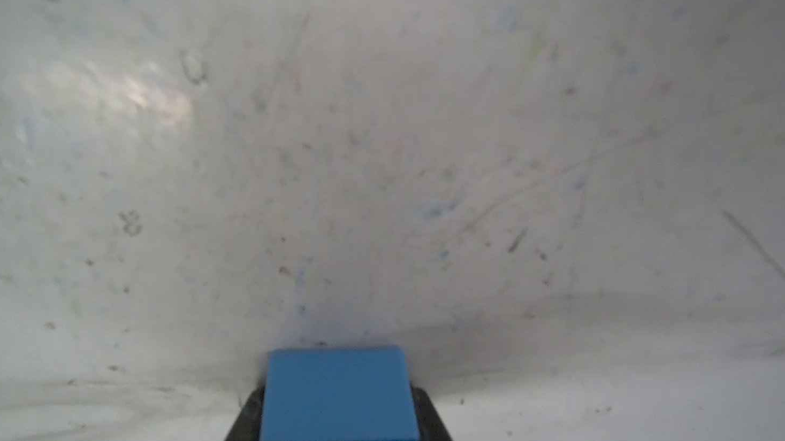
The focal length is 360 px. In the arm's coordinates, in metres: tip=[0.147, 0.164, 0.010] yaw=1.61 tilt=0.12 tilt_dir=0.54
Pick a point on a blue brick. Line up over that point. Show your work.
Blue brick: pixel (337, 405)
Going straight down, the gripper lands at: (342, 409)
Offset right in the picture ≈ -0.002 m
Offset up in the picture ≈ 0.020 m
Picture right, in the arm's axes = (cos(yaw), sin(yaw)) = (cos(1.61), sin(1.61)) = (-0.039, 0.999)
Picture up, in the arm's axes = (-sin(yaw), cos(yaw)) = (-0.999, -0.039)
Move = offset right × picture right + offset up × picture up = -0.002 × (-0.039, 0.999) + 0.020 × (-0.999, -0.039) = (-0.020, -0.003) m
Goal = tip + move = (0.147, 0.164) + (-0.020, -0.003) = (0.127, 0.161) m
Distance to move = √((-0.020)² + (-0.003)²) = 0.02022 m
Lined up before the move (within 0.02 m)? 0.02022 ≥ 0.02, so no
